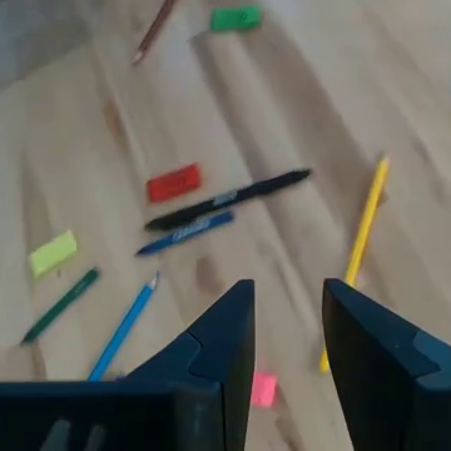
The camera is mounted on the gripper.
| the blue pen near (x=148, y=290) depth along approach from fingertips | 19.8cm |
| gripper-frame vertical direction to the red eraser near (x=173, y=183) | Down |
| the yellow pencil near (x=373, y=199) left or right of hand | Right |
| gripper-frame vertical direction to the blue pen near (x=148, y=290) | Down |
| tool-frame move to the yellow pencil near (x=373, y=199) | Right 8.0cm, down 3.3cm, forward 20.1cm |
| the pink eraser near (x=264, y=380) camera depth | 29.6cm |
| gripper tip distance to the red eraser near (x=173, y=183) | 26.5cm |
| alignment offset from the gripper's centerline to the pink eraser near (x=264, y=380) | Left 0.3cm, down 15.2cm |
